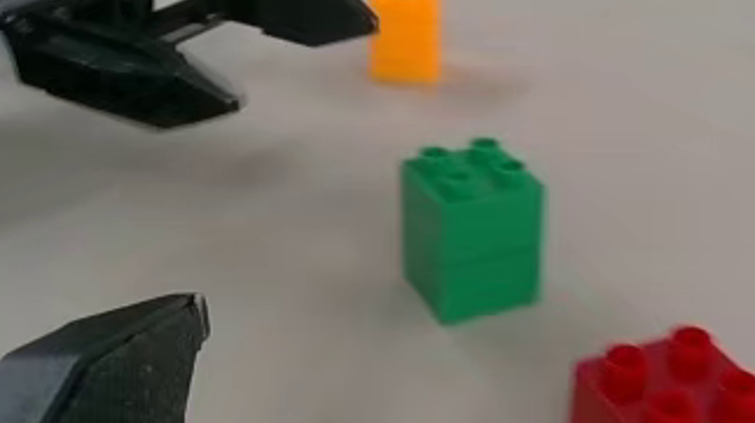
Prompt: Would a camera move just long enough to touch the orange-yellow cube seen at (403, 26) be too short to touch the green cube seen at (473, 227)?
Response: no

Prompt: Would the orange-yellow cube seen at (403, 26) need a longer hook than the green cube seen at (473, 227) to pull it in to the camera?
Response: yes

